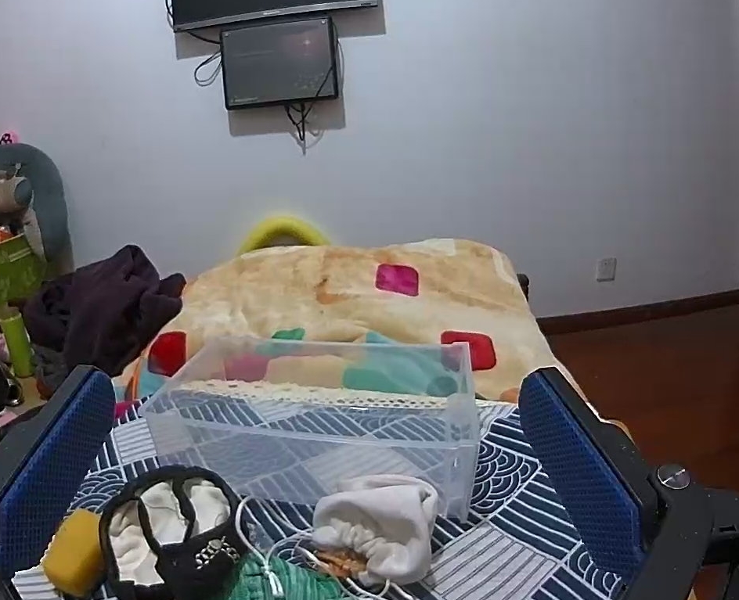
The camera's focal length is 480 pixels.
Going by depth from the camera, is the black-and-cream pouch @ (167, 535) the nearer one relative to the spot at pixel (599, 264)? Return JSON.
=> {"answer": true}
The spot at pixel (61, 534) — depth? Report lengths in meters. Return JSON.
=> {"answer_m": 0.255}
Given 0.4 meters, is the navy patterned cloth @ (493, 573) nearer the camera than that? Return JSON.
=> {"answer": true}
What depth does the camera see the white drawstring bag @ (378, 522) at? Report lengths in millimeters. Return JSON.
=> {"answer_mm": 281}
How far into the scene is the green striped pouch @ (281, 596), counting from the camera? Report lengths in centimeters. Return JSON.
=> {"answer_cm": 22.3}
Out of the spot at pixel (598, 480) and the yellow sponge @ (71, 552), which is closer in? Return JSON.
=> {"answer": "spot at pixel (598, 480)"}
